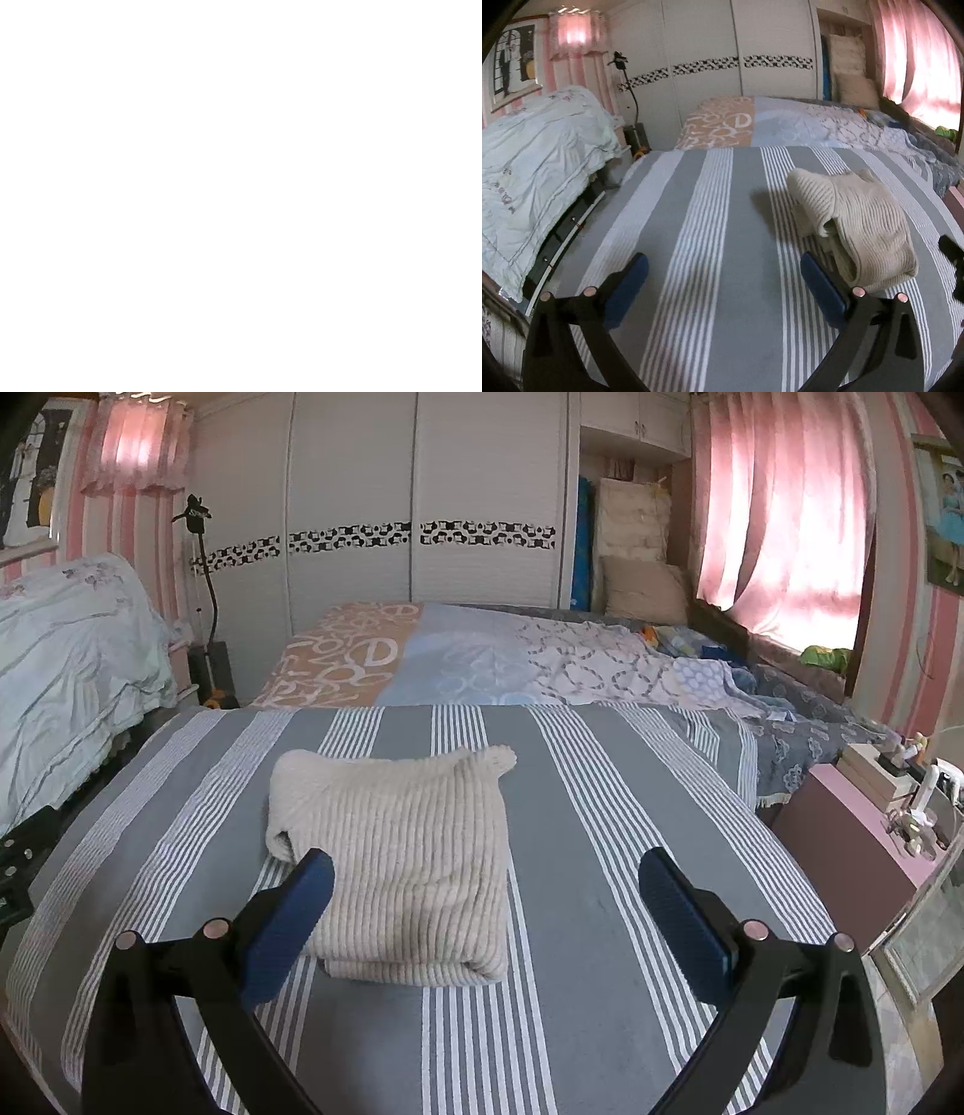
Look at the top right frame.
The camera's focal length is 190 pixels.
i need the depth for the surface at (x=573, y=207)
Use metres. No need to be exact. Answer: Close to 1.4 meters.
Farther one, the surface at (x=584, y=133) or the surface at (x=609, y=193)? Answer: The surface at (x=609, y=193) sits farther back.
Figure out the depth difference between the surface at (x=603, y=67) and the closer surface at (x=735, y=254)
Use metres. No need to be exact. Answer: Depth difference is 1.6 meters.
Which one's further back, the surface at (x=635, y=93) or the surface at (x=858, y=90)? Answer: Probably the surface at (x=635, y=93).
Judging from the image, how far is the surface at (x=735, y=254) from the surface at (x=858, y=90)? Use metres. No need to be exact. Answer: My estimate is 2.7 meters.
